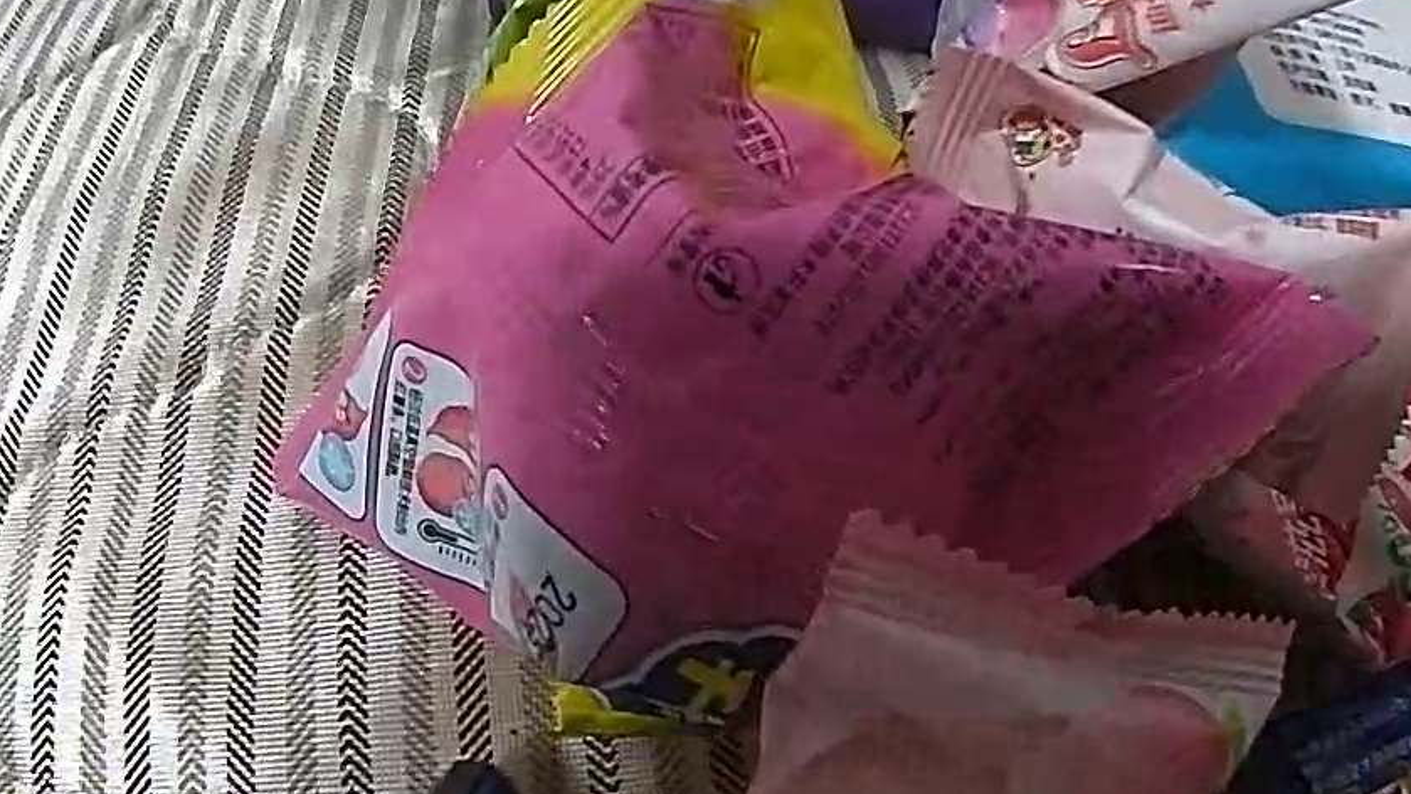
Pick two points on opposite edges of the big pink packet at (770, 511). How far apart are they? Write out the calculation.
Physical size ≈ 5.7 cm
Edges: (673, 719), (925, 181)
Apparent size = √((925 - 673)² + (719 - 181)²) = 594 px
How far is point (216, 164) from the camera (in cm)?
15.9
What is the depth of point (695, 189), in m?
0.09
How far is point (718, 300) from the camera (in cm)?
8.7
